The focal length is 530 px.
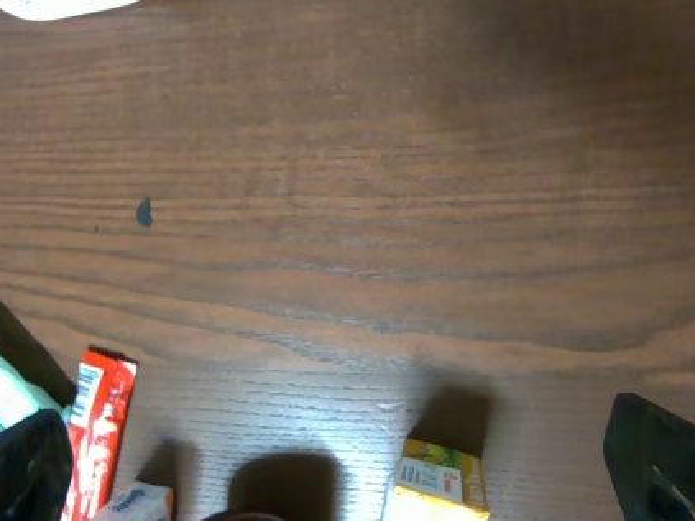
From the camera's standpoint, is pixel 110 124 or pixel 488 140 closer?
pixel 488 140

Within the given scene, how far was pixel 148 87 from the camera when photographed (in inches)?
11.42

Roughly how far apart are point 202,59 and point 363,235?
13.0 centimetres

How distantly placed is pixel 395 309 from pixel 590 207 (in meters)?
0.103

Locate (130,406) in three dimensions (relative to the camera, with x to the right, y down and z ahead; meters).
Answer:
(-0.122, 0.082, 0.295)

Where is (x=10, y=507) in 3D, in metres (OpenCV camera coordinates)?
(-0.051, 0.037, 0.078)

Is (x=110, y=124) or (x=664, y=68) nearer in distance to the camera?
(x=664, y=68)

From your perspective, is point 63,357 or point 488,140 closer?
point 488,140

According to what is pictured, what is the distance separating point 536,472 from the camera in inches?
10.12

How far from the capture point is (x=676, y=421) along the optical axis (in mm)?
82

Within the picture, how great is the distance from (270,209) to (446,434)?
144mm

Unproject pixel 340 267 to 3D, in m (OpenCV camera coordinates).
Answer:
(-0.004, 0.003, 0.272)

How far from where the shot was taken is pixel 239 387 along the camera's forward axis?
11.15 inches

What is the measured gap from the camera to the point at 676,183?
24.5cm

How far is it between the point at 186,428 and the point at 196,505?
0.139 feet

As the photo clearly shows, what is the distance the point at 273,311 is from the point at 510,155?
0.463ft

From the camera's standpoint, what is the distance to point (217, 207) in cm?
28.4

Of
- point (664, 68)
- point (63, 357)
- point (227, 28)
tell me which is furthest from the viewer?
point (63, 357)

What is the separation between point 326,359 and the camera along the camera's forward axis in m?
0.275

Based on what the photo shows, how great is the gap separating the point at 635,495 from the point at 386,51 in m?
0.230

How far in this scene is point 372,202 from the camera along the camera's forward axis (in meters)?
0.269

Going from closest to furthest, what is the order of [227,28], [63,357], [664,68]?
1. [664,68]
2. [227,28]
3. [63,357]

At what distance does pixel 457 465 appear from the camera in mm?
245
